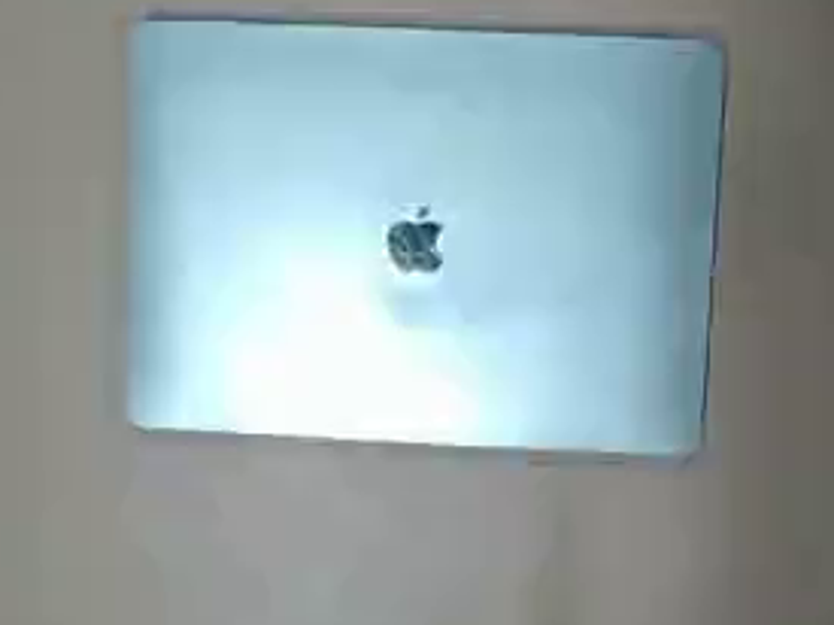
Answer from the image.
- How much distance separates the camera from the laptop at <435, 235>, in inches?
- about 24.0in
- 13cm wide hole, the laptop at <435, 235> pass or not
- nope
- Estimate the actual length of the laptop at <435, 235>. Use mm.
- about 303mm
